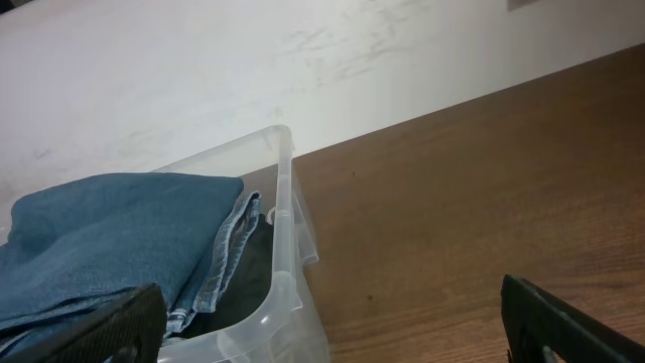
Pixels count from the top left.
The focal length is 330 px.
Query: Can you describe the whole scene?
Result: A clear plastic bin holding dark blue fabric sits on the left of a brown wood-grain surface. A pale, lightly marked wall or panel runs behind it. Two dark gripper fingers reach in from the bottom corners, and the right side of the surface is mostly empty.
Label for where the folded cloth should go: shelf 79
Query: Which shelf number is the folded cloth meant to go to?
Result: Shelf 79
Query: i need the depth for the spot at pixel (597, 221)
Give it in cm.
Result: Depth: 29.0 centimeters.
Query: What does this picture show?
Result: It shows folded dark blue fabric in a clear plastic bin on a brown wooden surface, with gripper fingers at the bottom edge.
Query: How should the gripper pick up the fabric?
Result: Pinch a loose fold from above and lift it slowly clear of the rim.
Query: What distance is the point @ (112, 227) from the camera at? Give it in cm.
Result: 28.8 centimeters.
